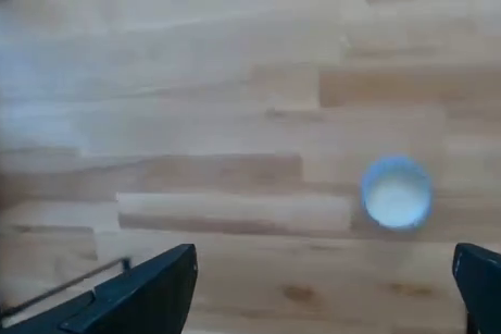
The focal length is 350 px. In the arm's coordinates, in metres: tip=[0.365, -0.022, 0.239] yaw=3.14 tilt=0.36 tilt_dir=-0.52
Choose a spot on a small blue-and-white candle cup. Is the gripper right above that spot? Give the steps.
Small blue-and-white candle cup: pixel (395, 186)
Going straight down, the gripper lands at: (386, 173)
Offset right in the picture ≈ 0.008 m
Offset up in the picture ≈ -0.012 m
Picture right, in the arm's axes = (cos(yaw), sin(yaw)) = (cos(3.14), sin(3.14)) = (-1.000, 0.002)
Picture up, in the arm's axes = (-sin(yaw), cos(yaw)) = (-0.002, -1.000)
Move = offset right × picture right + offset up × picture up = 0.008 × (-1.000, 0.002) + (-0.012) × (-0.002, -1.000) = (-0.008, 0.012) m
New position = tip + move = (0.365, -0.022) + (-0.008, 0.012) = (0.357, -0.010) m
Distance to move = √((-0.008)² + 0.012²) = 0.014 m
Lined up (within 0.02 m)? 0.014 < 0.02, so yes
